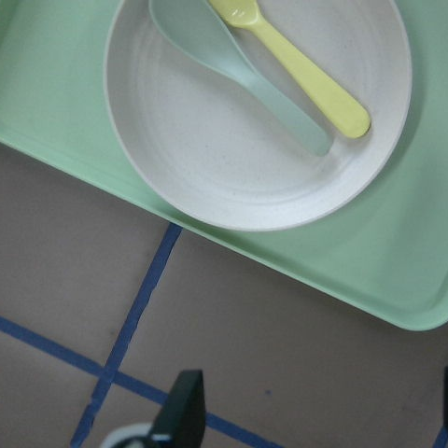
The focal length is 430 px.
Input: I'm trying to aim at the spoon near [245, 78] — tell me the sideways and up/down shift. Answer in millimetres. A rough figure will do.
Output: 44 millimetres left and 145 millimetres up in the gripper's frame.
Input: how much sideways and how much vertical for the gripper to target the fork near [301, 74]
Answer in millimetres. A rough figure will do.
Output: Correction is 5 millimetres left and 147 millimetres up.
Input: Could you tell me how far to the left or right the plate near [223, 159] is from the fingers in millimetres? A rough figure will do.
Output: 60 millimetres left, roughly.
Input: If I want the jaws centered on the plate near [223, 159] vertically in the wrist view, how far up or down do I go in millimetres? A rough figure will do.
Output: Looks like 89 millimetres up.
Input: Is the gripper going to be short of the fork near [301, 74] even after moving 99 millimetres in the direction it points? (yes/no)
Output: Yes.
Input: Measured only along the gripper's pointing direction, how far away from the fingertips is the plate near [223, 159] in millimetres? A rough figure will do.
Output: About 155 millimetres along the axis.
